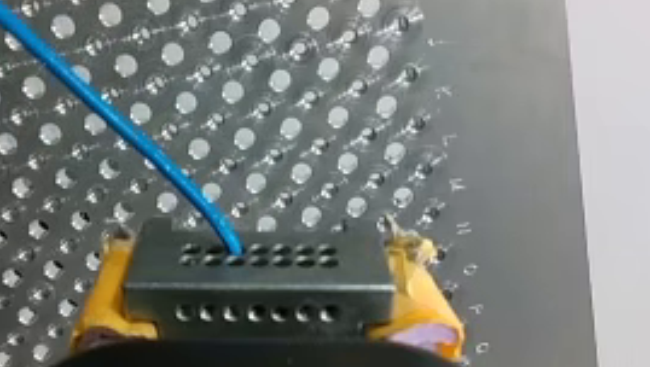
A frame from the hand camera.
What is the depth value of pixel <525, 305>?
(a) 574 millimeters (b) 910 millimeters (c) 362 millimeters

c

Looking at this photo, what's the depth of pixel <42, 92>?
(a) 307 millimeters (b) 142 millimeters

a

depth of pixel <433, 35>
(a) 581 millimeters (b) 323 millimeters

b

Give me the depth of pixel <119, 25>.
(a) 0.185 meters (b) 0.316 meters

b

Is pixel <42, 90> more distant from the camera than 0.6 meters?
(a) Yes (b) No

b

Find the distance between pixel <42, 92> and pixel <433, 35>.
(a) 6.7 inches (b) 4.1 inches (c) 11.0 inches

a

